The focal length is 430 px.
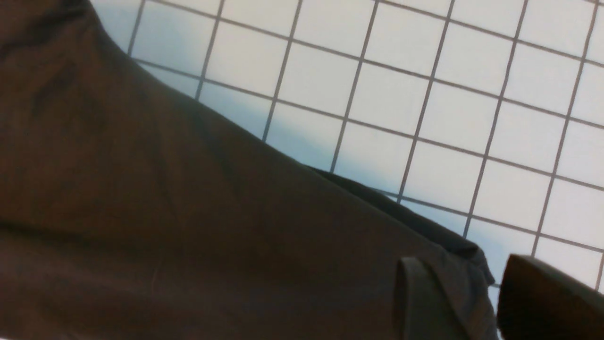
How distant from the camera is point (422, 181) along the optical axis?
0.278 m

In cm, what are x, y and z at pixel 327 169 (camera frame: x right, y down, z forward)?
(1.1, -0.5, 27.4)

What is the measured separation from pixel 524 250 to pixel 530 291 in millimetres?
208

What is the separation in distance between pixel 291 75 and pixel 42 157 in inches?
6.31

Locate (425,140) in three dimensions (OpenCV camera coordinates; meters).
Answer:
(0.074, -0.024, 0.277)

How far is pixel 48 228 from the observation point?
265mm

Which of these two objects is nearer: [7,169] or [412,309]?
[412,309]

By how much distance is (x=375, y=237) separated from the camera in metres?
0.265

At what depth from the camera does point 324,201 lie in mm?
265

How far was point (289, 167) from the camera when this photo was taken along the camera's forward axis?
0.264m

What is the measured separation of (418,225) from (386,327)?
66 mm

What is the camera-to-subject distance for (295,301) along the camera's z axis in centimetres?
26.9

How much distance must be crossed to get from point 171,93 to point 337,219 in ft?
0.422

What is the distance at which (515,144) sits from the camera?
28.0 centimetres

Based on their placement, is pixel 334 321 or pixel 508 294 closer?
pixel 508 294

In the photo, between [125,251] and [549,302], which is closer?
[549,302]

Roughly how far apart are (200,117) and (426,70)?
146 mm

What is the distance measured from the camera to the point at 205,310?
26.7 cm

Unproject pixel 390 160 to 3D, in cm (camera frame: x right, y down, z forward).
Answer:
(5.1, -1.1, 27.6)

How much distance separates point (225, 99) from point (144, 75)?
0.050m

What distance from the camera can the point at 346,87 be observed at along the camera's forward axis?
0.897 feet
